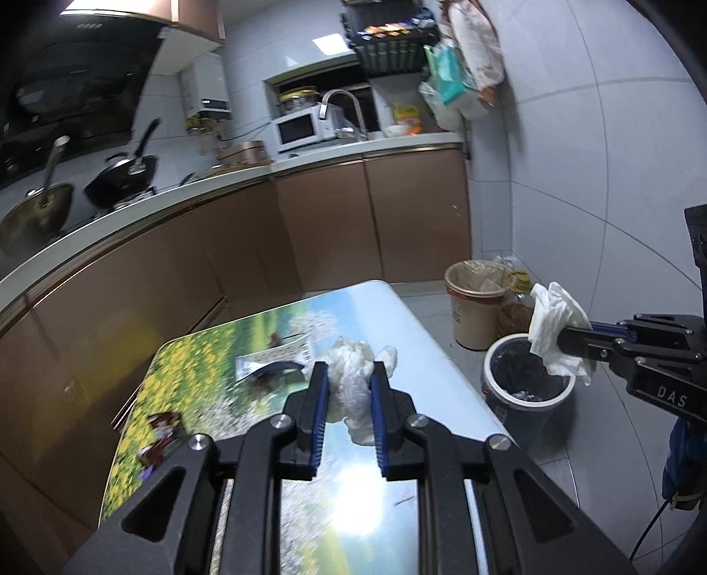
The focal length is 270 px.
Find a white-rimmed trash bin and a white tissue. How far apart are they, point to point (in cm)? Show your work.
White-rimmed trash bin: pixel (519, 404), depth ~ 45.5 cm
White tissue: pixel (349, 360), depth ~ 11.4 cm
Gap across the image ~ 40.4 cm
Depth gap = 45.5 - 11.4 = 34.1 cm
Total distance = sqrt(gap across the image**2 + depth gap**2) = sqrt(40.4**2 + 34.1**2) = 52.9 cm
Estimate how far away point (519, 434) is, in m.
0.527
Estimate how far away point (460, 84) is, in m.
0.651
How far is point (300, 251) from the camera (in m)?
1.377
